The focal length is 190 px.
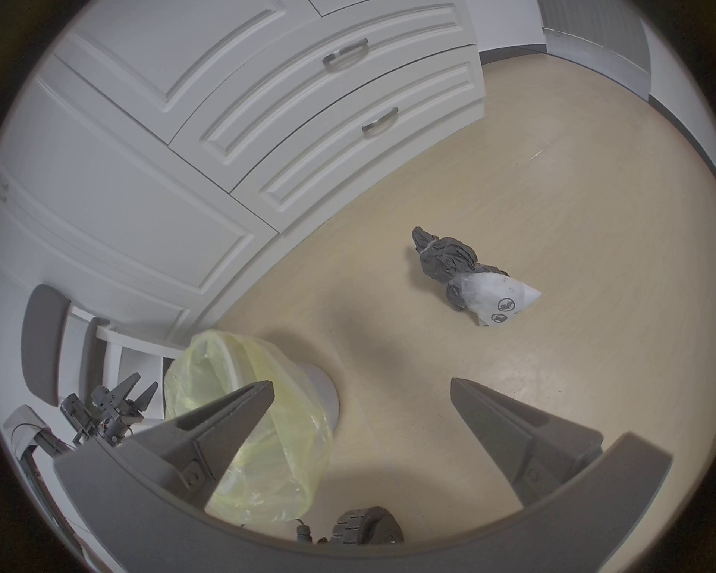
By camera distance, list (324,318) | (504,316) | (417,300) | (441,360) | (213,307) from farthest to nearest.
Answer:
(213,307), (324,318), (417,300), (441,360), (504,316)

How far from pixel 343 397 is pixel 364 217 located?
0.45 meters

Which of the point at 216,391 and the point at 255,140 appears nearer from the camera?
the point at 216,391

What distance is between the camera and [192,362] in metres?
0.24

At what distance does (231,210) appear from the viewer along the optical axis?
413 millimetres

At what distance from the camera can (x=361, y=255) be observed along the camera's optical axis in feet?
1.54

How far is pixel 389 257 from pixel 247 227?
38.5 cm

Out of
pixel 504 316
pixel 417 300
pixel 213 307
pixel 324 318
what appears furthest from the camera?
pixel 213 307

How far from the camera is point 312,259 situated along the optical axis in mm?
548

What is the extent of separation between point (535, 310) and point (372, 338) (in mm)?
308

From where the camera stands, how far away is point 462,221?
0.38 metres

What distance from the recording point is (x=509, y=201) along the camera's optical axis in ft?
1.12

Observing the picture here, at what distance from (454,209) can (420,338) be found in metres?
0.30

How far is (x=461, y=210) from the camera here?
0.39 m

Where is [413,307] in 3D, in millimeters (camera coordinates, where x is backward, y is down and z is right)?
(-364, 39, 108)

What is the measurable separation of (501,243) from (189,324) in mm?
1030

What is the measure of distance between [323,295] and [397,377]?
0.26 meters

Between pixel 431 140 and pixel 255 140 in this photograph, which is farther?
pixel 431 140

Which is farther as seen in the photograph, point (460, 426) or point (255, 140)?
point (255, 140)

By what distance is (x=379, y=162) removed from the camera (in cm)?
49.0

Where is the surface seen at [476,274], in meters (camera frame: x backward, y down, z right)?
(-0.263, -0.020, 0.178)

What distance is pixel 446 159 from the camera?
466 mm

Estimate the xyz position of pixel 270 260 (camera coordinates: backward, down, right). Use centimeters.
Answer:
(-60.1, -8.8, -29.0)
